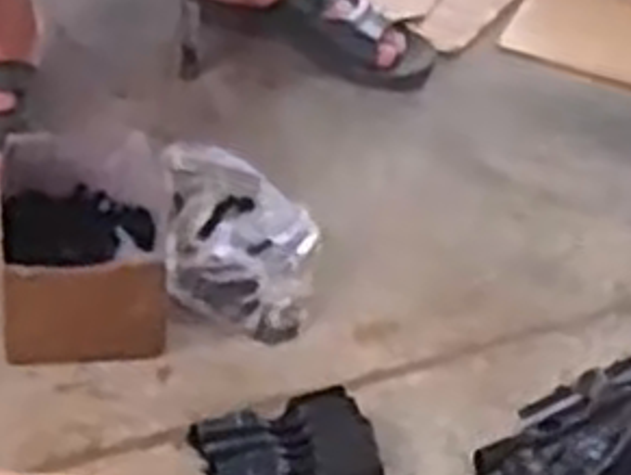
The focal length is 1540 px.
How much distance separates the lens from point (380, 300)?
137.3cm

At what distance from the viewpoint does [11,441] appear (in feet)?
3.998

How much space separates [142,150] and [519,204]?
1.201 feet

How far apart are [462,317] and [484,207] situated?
14.9 centimetres

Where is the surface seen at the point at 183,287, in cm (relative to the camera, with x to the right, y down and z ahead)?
(-11.2, 4.3, 131.6)

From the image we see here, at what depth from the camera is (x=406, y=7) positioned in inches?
68.10

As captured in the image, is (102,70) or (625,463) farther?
(102,70)

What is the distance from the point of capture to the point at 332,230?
1419 mm

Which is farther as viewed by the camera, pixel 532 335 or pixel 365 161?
pixel 365 161

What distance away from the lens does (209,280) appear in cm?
131.6

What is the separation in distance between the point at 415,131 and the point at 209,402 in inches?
16.16

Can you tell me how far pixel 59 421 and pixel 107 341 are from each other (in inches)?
2.95

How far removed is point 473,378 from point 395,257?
17.5 centimetres

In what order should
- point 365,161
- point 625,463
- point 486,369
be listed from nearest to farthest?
point 625,463 < point 486,369 < point 365,161

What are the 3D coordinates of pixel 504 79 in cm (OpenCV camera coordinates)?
(20.1, -16.9, 164.3)

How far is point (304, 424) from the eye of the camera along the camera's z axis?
1192 mm

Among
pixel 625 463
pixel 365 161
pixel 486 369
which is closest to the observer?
pixel 625 463

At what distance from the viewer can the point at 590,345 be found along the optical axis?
1299 mm

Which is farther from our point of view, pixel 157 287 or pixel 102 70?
pixel 102 70

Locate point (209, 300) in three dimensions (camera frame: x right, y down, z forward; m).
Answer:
(-0.090, 0.054, 1.315)

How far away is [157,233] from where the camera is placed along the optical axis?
4.531 feet

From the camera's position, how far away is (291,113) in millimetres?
1574

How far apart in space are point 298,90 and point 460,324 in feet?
1.230
